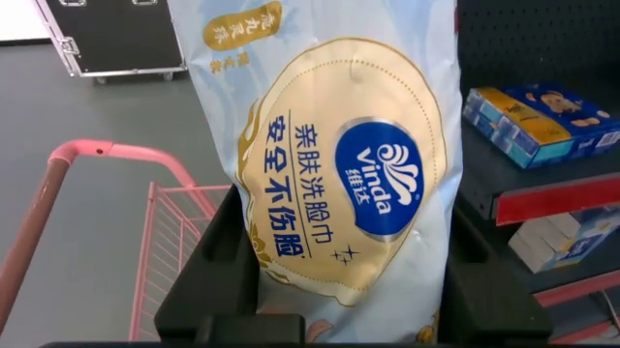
Q1. Given the surface at [110, 290] and the surface at [34, 119], return the one farther from the camera.
[A] the surface at [110, 290] [B] the surface at [34, 119]
A1. [B] the surface at [34, 119]

Q2. Is the surface at [209, 176] less than 400 centimeters out from the lens?
[A] Yes [B] No
A2. [A] Yes

Q3. distance the surface at [596, 143] and the surface at [110, 290]
[A] 312.2 centimeters [B] 157.6 centimeters [C] 618.3 centimeters
A3. [B] 157.6 centimeters

Q4. quick check: the surface at [565, 47] or the surface at [500, 174] closer to cam?
[A] the surface at [565, 47] [B] the surface at [500, 174]
A4. [B] the surface at [500, 174]

Q5. Estimate depth: the surface at [484, 189].
[A] 154.9 centimeters [B] 81.5 centimeters [C] 42.9 centimeters
A5. [C] 42.9 centimeters

Q6. Determine the distance from the surface at [565, 47] to the surface at [500, 174].
[A] 45.6 centimeters [B] 72.1 centimeters
A6. [A] 45.6 centimeters

Q7. In three-dimensional space, how far apart are the surface at [209, 176] and the surface at [484, 189]?
[A] 72.7 centimeters [B] 155.9 centimeters
A7. [B] 155.9 centimeters

